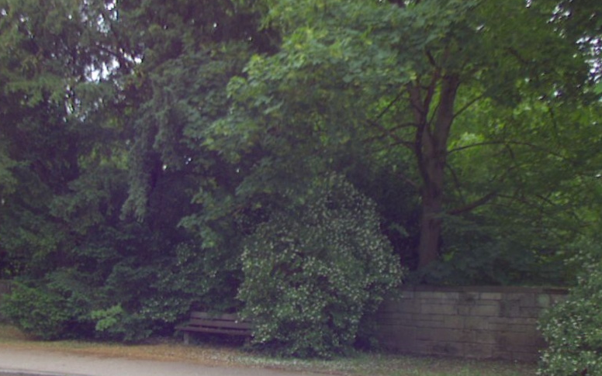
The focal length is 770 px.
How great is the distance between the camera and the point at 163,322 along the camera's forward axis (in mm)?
16495

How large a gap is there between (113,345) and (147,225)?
2612 millimetres

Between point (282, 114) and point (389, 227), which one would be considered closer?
point (282, 114)

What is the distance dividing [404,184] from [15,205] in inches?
390

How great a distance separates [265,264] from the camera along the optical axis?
1317 cm

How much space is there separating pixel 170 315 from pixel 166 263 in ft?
3.73

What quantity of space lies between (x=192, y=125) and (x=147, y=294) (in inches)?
172

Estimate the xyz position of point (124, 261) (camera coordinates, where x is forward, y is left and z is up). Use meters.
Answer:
(16.14, 3.75, -1.51)

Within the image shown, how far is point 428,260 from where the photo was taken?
15873mm

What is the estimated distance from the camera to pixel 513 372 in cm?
1192

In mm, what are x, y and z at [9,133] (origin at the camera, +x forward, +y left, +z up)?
(16840, 6582, 1233)

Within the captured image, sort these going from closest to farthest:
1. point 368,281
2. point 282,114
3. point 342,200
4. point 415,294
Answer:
point 282,114, point 368,281, point 415,294, point 342,200

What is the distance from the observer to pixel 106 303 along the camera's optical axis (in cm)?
1594

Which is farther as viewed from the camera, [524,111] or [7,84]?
[524,111]

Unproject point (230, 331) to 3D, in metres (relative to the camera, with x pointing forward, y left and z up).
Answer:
(17.29, 1.60, -3.14)

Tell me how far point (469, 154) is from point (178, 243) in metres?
7.55

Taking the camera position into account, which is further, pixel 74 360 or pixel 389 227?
pixel 389 227

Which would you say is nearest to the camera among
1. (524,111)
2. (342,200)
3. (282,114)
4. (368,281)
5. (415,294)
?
(282,114)

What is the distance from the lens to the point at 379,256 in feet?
44.7

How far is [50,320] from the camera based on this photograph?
1538 centimetres

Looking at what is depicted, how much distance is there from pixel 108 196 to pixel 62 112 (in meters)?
1.96

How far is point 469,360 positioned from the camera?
13.4 m

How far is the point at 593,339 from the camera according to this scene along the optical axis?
11.1m
